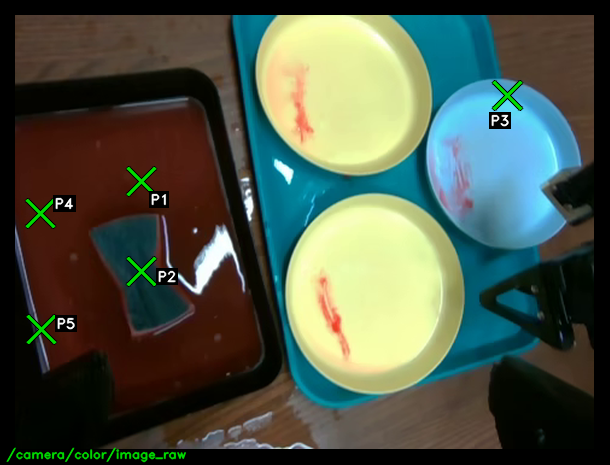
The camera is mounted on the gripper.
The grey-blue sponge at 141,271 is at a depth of 31.1 cm.
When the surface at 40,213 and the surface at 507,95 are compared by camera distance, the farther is the surface at 507,95.
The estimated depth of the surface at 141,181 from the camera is 33.5 cm.
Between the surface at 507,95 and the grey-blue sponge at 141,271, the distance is 42.4 cm.
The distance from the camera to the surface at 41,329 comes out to 30.0 cm.
